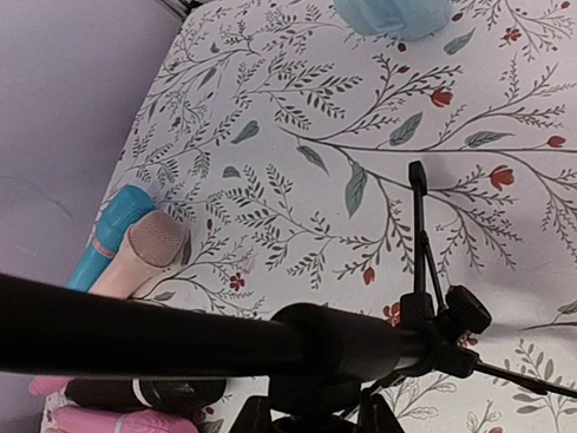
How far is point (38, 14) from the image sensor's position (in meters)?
0.415

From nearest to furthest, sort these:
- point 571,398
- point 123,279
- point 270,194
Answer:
point 571,398 < point 270,194 < point 123,279

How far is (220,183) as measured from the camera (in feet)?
1.153

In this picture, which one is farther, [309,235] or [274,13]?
[274,13]

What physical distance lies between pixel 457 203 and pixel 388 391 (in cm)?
11.9

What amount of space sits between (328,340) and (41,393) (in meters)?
0.494

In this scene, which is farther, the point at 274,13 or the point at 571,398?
the point at 274,13

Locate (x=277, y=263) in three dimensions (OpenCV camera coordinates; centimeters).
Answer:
(-0.8, 3.4, 28.9)

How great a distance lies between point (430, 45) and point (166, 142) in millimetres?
290

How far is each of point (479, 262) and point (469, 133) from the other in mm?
84

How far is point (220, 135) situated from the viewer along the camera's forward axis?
37.5 centimetres

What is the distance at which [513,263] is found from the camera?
197 mm

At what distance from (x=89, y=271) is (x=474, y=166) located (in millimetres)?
363

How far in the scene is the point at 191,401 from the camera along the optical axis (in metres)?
0.252

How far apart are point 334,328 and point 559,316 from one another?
0.166 metres

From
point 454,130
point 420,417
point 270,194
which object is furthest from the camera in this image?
point 270,194

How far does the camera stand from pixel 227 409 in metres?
0.272

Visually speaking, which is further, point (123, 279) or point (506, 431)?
point (123, 279)

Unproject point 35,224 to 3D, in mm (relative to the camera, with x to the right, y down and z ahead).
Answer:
(-341, 13, 471)

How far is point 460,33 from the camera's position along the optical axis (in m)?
0.261

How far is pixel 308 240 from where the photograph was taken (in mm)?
280

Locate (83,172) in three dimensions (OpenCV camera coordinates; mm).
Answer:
(-291, -60, 517)

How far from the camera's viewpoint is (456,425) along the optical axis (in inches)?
7.31
